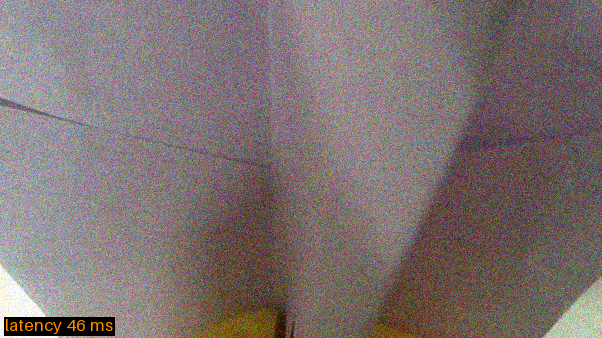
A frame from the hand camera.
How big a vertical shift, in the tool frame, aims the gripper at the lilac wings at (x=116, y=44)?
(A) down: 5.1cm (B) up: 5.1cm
(B)
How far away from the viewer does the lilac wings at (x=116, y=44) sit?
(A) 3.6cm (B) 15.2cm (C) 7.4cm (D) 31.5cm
(C)
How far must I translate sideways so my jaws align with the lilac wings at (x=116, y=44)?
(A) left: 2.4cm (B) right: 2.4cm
(A)
